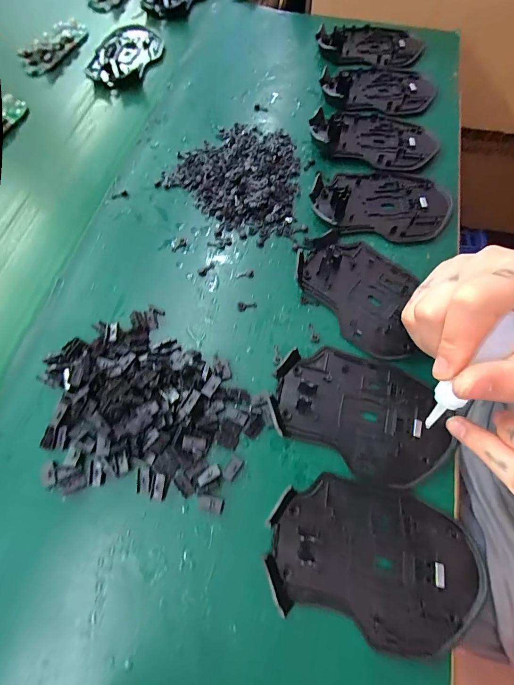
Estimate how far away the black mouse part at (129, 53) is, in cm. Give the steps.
Edges: (146, 28), (95, 84)
Physical size ≈ 8.7 cm
Apparent size = √((146 - 95)² + (84 - 28)²) = 76 px
Focal length ≈ 330 px
Distance = focal length × physical size / apparent size = 330 × 8.7 / 76 = 37.8 cm
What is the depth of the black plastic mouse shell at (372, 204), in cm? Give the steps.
Edges: (311, 203), (451, 213)
Physical size ≈ 11.7 cm
Apparent size = √((451 - 311)² + (213 - 203)²) = 140 px
Distance = focal length × physical size / apparent size = 330 × 11.7 / 140 = 27.6 cm
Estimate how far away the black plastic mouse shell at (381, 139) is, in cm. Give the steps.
Edges: (308, 123), (436, 154)
Physical size ≈ 12.2 cm
Apparent size = √((436 - 308)² + (154 - 123)²) = 132 px
Distance = focal length × physical size / apparent size = 330 × 12.2 / 132 = 30.5 cm
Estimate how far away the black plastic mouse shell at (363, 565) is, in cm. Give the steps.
Edges: (269, 518), (485, 599)
Physical size ≈ 12.4 cm
Apparent size = √((485 - 269)² + (599 - 518)²) = 231 px
Distance = focal length × physical size / apparent size = 330 × 12.4 / 231 = 17.7 cm
